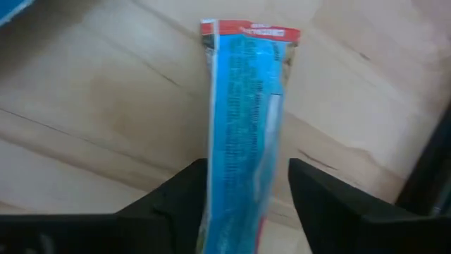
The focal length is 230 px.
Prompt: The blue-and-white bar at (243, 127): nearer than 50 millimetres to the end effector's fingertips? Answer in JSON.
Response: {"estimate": true}

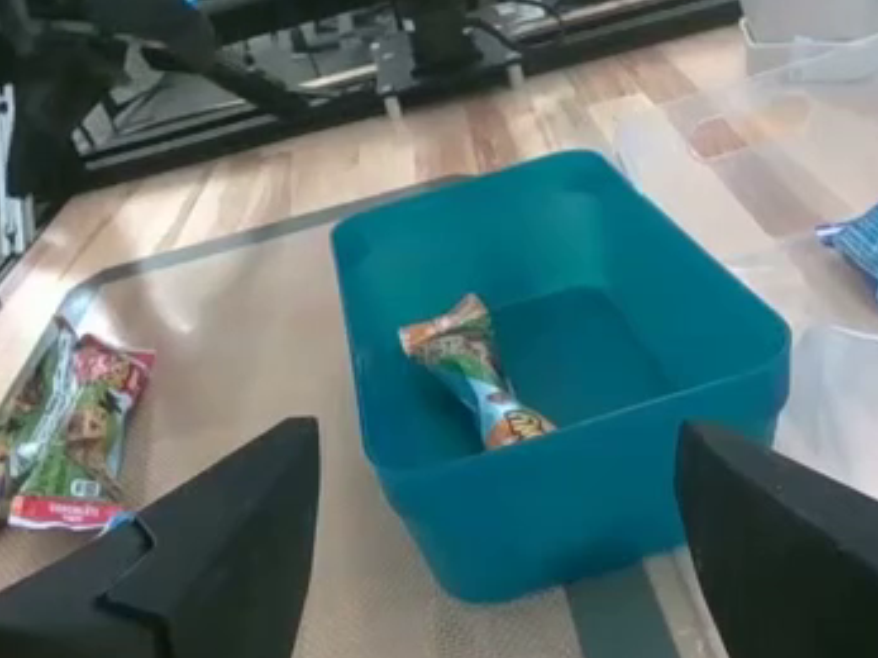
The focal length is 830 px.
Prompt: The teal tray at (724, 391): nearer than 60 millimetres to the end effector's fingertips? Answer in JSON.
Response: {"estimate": false}

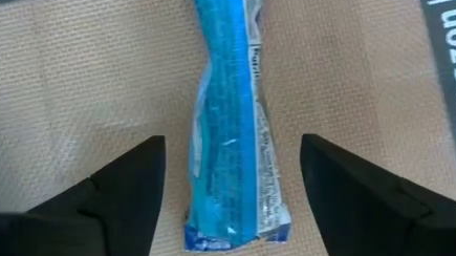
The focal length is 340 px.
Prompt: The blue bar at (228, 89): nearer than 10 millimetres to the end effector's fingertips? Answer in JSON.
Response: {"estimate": false}

